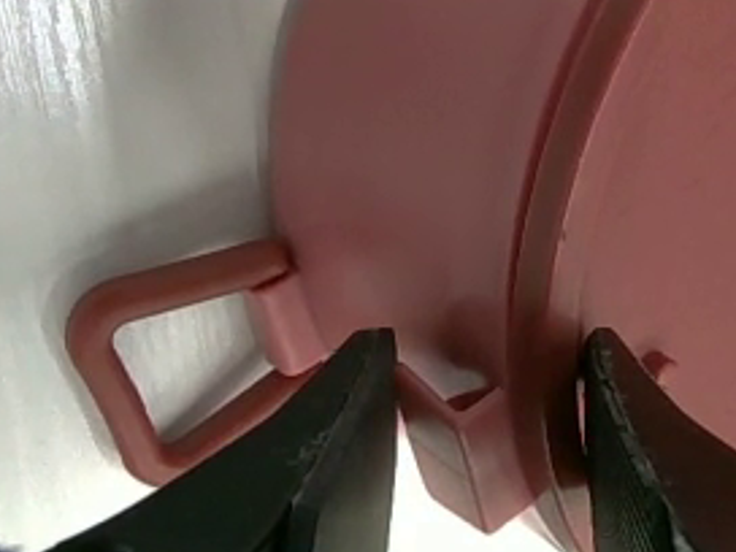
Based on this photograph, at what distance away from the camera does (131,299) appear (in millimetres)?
168

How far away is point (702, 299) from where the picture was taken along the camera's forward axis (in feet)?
0.535

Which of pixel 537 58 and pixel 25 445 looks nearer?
pixel 537 58

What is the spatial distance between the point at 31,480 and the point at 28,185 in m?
0.048

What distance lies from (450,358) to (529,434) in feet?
0.049

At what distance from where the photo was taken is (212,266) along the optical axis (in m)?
0.173

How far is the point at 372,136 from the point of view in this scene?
0.479 ft

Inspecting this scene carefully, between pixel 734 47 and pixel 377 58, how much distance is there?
0.169ft

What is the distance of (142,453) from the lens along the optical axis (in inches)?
6.93

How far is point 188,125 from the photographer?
169 mm

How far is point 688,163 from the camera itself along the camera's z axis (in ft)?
0.491

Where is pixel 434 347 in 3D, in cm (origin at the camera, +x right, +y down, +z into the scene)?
(0.9, 0.9, 14.2)

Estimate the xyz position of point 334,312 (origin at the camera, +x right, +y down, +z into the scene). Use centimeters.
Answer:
(-0.5, 0.6, 16.6)

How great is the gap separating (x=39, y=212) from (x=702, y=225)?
9.9 cm

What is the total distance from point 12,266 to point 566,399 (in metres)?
0.085

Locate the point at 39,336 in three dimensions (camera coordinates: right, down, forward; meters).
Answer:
(-0.050, 0.009, 0.168)

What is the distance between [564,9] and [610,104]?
0.51 inches

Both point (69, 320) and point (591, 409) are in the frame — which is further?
point (69, 320)

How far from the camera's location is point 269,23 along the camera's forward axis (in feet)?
0.561

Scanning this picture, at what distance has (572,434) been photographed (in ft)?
0.439

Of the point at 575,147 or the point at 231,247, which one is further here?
the point at 231,247
